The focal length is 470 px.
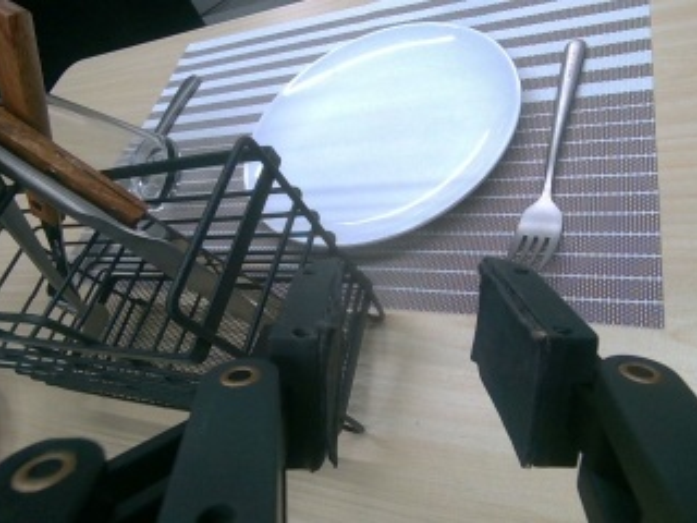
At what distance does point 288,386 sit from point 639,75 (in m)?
0.31

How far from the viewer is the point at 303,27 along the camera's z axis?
461 millimetres

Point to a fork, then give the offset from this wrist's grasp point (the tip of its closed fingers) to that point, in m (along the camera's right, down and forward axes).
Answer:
[563, 103], offset (0.119, -0.106, 0.174)

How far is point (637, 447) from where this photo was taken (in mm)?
56

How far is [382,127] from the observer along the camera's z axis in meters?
0.34

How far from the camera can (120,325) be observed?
34.4cm

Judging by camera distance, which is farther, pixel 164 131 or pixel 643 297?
pixel 164 131

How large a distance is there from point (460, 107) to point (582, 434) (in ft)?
0.92

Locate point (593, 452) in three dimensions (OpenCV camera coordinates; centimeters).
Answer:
(3.7, 2.9, 6.9)

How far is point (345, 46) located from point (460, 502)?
0.34 metres

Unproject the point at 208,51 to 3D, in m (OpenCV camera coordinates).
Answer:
(-0.151, -0.227, 0.514)

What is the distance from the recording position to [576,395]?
2.87 inches

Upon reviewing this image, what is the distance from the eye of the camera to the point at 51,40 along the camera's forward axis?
1.37 metres

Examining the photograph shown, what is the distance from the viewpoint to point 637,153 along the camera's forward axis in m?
0.26

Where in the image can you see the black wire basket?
[125,284]

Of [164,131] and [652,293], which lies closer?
[652,293]

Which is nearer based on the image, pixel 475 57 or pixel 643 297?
pixel 643 297

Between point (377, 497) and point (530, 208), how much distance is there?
17.2cm

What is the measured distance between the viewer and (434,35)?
0.35 m
